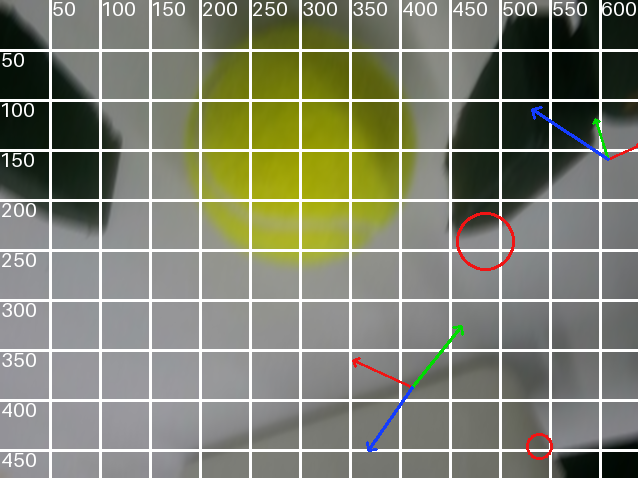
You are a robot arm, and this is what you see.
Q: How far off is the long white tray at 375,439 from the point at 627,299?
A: 6.6 in
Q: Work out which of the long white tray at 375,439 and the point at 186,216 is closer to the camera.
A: The point at 186,216
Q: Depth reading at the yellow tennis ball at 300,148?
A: 3.9 in
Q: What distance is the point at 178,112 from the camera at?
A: 6.2 in
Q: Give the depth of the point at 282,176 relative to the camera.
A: 3.9 in
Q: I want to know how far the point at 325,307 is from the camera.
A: 9.1 in
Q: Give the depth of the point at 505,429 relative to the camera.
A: 9.3 in
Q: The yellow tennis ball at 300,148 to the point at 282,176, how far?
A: 0.3 in
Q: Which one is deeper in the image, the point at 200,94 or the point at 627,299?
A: The point at 627,299
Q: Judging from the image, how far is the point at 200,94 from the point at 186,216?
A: 3.2 in
